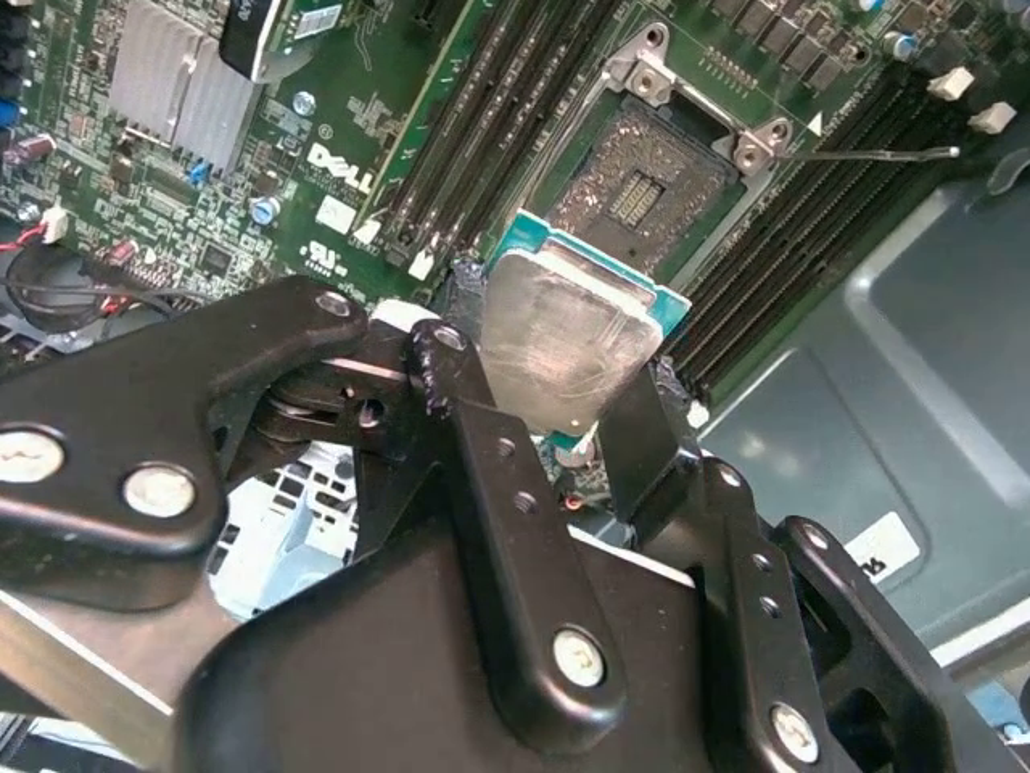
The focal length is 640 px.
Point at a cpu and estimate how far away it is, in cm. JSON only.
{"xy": [567, 329], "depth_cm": 14.4}
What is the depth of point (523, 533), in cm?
7.2
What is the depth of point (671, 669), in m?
0.075
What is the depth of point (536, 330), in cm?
14.4
